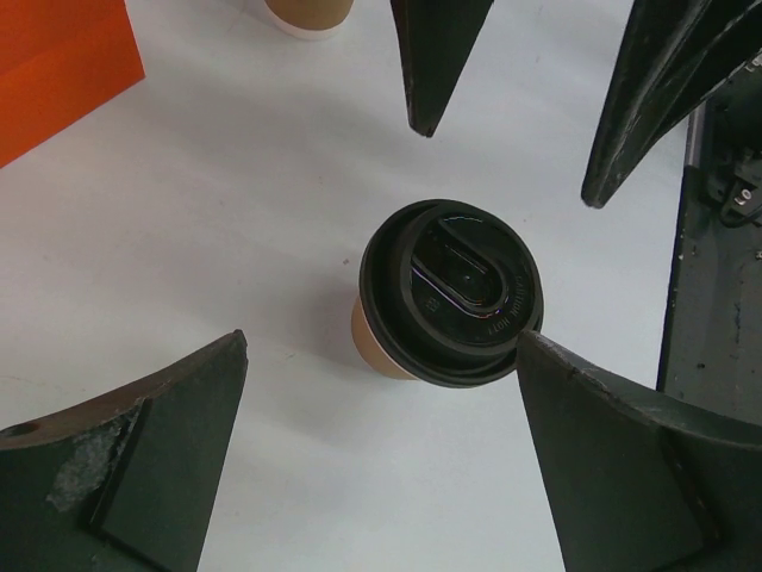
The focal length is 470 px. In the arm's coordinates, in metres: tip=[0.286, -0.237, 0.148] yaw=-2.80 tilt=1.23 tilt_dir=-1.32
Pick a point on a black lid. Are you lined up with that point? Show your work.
Black lid: pixel (450, 292)
Going straight down, the gripper lands at: (324, 394)
Error right in the image ≈ 0.039 m
Error up in the image ≈ 0.033 m
Image right, in the arm's axes = (cos(yaw), sin(yaw)) = (cos(-2.80), sin(-2.80)) = (-0.942, -0.335)
Image up, in the arm's axes = (-sin(yaw), cos(yaw)) = (0.335, -0.942)
Move = error right × image right + error up × image up = 0.039 × (-0.942, -0.335) + 0.033 × (0.335, -0.942) = (-0.026, -0.044) m
Goal = tip + move = (0.286, -0.237) + (-0.026, -0.044) = (0.260, -0.281) m
Length of the move = √((-0.026)² + (-0.044)²) = 0.051 m
Lined up (within 0.02 m)? 0.051 ≥ 0.02, so no
